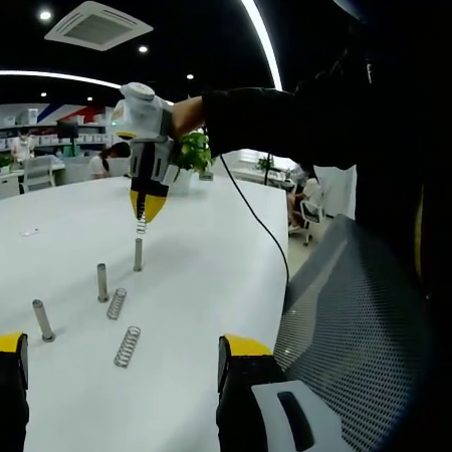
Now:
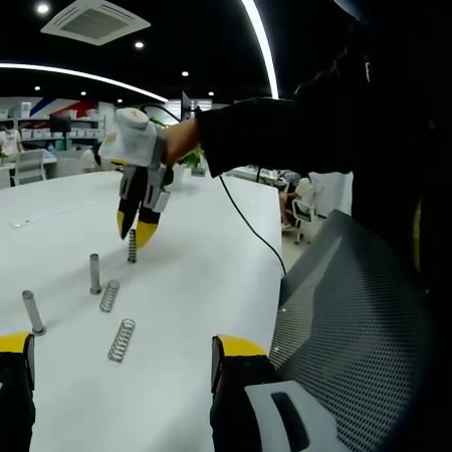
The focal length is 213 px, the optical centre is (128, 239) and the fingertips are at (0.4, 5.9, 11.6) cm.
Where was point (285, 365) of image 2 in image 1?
[288, 370]
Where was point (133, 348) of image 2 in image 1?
[138, 354]
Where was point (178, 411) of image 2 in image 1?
[185, 413]
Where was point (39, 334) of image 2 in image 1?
[49, 341]
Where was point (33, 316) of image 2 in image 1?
[43, 324]
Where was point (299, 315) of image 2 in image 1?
[302, 321]
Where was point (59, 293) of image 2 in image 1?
[67, 301]
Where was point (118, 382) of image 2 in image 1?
[124, 386]
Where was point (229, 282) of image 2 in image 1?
[234, 287]
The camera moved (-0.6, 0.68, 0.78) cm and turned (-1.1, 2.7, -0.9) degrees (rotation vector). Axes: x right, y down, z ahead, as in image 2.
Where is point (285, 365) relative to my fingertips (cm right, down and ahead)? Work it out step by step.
In image 1: (288, 370)
Lens distortion: too large to triangulate
Depth by eye ≈ 16.6 cm
Right of the camera ≈ 18.7 cm
Down from the camera ≈ 15.0 cm
From the fingertips = (right, down, depth) - fingertips = (18.7, 15.0, 16.6) - (0.4, 5.9, 11.6) = (18.3, 9.1, 5.0) cm
Would closing now pinch that exact spot? no
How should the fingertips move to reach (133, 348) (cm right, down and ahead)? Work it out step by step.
In image 1: (138, 354)
Lens distortion: too large to triangulate
Depth by eye ≈ 20.3 cm
Right of the camera ≈ 0.5 cm
Down from the camera ≈ 11.5 cm
From the fingertips = (right, down, depth) - fingertips = (0.5, 11.5, 20.3) - (0.4, 5.9, 11.6) = (0.1, 5.6, 8.7) cm
Would closing now pinch that exact spot? no
